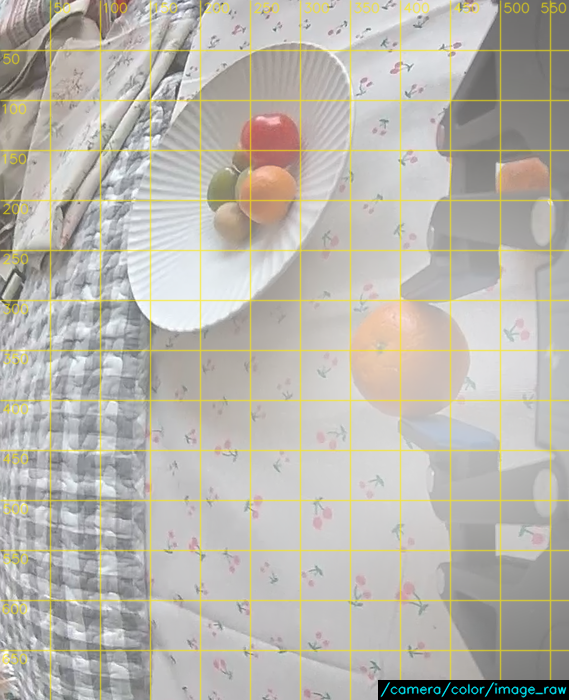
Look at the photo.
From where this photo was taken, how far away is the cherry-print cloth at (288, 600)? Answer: 0.238 m
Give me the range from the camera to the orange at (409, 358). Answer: 0.133 m
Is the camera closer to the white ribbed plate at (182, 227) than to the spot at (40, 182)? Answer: Yes
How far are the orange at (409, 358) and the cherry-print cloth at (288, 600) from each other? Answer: 0.179 m
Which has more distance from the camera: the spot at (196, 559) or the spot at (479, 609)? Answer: The spot at (196, 559)
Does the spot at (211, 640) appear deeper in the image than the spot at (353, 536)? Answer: Yes
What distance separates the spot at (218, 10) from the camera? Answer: 0.397 m
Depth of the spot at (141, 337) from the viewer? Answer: 0.354 m
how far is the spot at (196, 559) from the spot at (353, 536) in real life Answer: 0.130 m
